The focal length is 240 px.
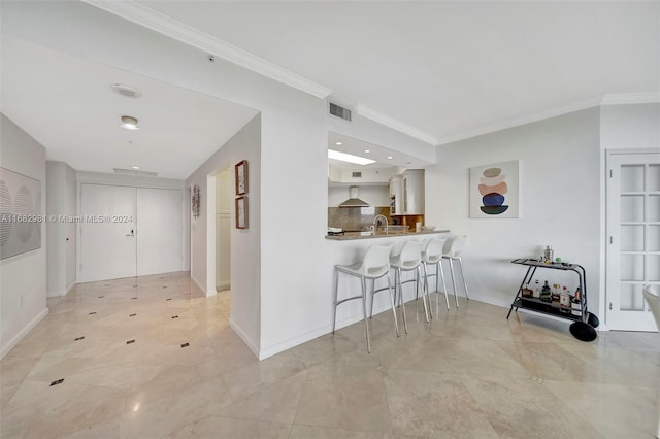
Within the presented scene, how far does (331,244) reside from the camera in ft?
8.65

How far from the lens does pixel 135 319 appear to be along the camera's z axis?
2990 millimetres

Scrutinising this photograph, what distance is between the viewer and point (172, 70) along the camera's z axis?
68.1 inches

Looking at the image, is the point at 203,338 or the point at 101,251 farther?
the point at 101,251

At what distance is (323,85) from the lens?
2420 mm

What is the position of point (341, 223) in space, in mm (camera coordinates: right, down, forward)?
(352, 107, 7070)

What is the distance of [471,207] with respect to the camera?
3713 mm

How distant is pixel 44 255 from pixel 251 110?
11.1ft

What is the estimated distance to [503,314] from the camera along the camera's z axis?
10.2 feet

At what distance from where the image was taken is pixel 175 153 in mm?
3410

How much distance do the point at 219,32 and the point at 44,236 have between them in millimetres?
3508

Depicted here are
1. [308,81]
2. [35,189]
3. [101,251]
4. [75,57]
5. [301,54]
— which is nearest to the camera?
[75,57]

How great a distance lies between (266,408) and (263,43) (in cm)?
265

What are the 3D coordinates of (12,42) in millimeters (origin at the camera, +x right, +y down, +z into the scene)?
(-1766, -985, 1325)

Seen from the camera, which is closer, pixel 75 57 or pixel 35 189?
pixel 75 57

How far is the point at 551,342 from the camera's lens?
95.1 inches

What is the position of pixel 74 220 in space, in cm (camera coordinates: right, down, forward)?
(-491, 1, 458)

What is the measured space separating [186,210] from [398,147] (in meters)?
5.19

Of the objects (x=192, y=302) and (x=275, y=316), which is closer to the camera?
(x=275, y=316)

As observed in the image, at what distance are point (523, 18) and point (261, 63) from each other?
6.48 ft

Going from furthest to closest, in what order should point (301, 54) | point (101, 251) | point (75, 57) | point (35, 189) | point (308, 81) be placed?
point (101, 251) → point (35, 189) → point (308, 81) → point (301, 54) → point (75, 57)

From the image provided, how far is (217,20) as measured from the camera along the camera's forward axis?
1633mm

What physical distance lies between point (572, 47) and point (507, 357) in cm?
269
